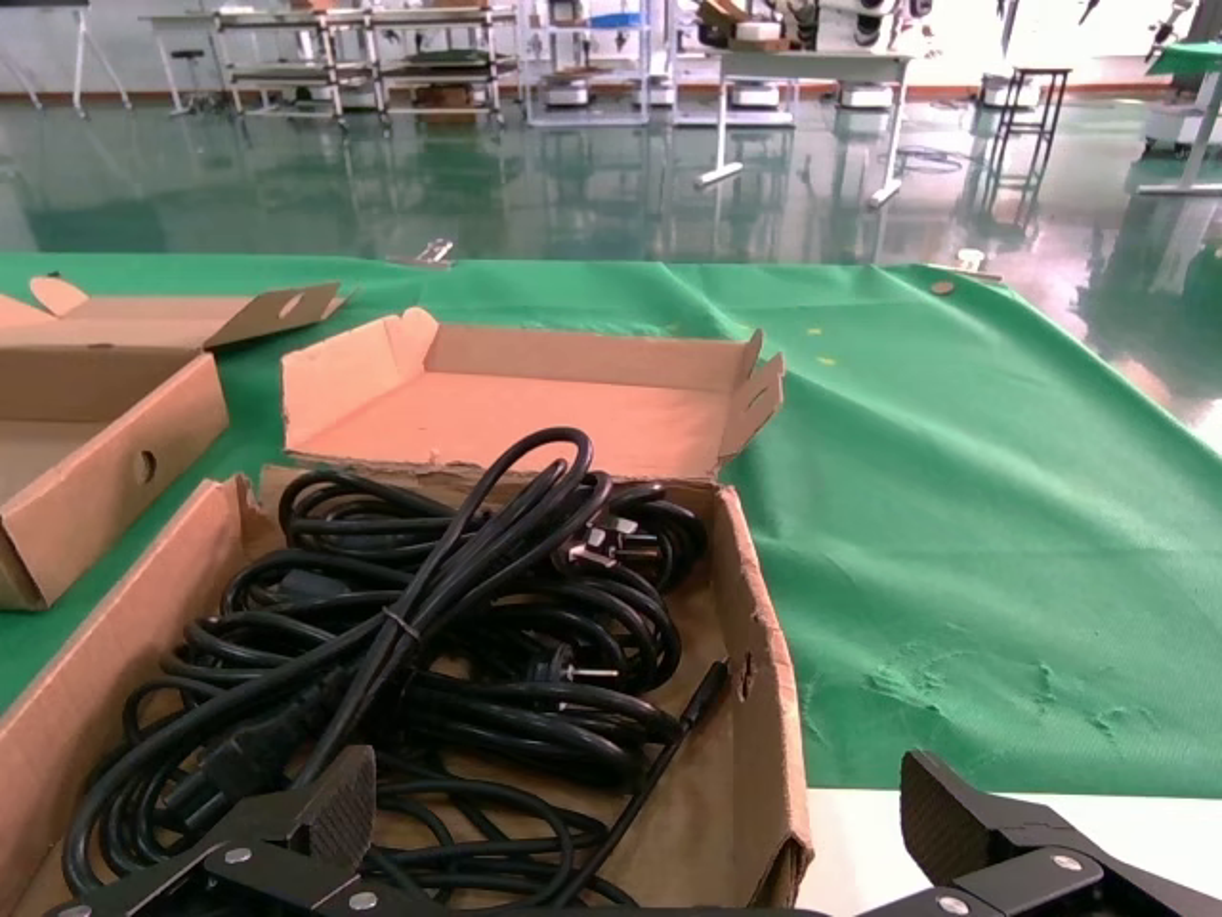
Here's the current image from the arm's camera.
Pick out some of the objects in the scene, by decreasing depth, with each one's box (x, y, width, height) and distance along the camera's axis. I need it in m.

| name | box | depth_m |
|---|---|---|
| black stool | [170, 50, 34, 63] | 5.310 |
| black stool | [991, 67, 80, 105] | 4.301 |
| white table | [697, 52, 216, 156] | 3.561 |
| open cardboard box | [0, 309, 811, 608] | 0.491 |
| open cardboard box | [0, 277, 342, 332] | 0.486 |
| green tablecloth | [0, 254, 1222, 541] | 0.380 |
| black power cable | [63, 428, 643, 478] | 0.301 |
| white table | [798, 789, 424, 128] | 0.240 |

